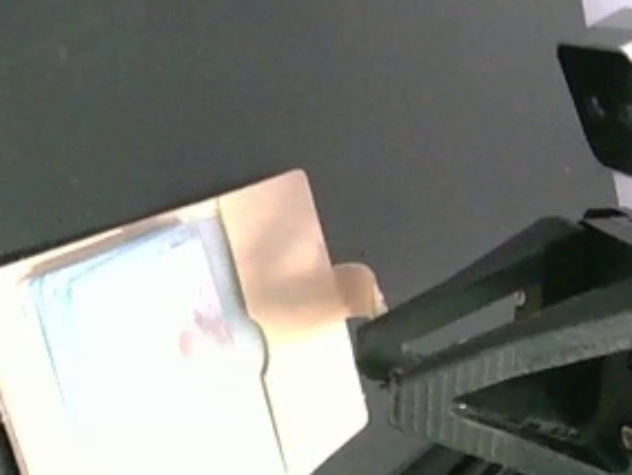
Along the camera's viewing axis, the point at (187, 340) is 259 mm out.
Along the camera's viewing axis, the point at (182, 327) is 259 mm out.
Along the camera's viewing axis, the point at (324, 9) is 373 mm out.
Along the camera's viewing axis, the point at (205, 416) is 262 mm out.
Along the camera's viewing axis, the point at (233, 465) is 271 mm out.
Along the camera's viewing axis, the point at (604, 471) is 234 mm out.
